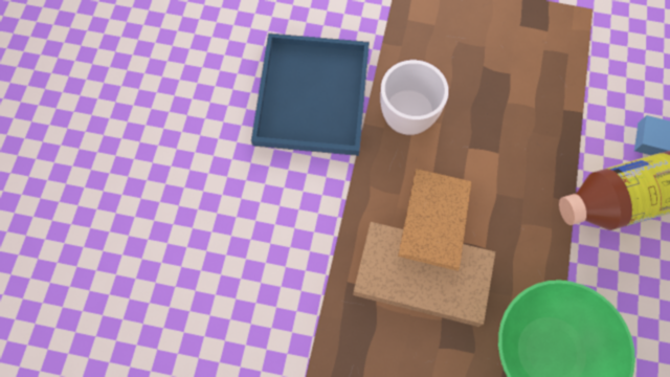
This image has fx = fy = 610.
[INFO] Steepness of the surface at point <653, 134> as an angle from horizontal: 0 deg
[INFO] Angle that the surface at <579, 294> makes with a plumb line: 22 deg
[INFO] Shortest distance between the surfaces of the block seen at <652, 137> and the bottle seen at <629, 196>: 12 mm
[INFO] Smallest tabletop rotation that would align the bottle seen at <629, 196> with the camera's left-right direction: 16 deg
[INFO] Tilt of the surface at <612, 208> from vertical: 42 deg
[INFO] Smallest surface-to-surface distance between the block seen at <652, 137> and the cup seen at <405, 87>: 224 mm
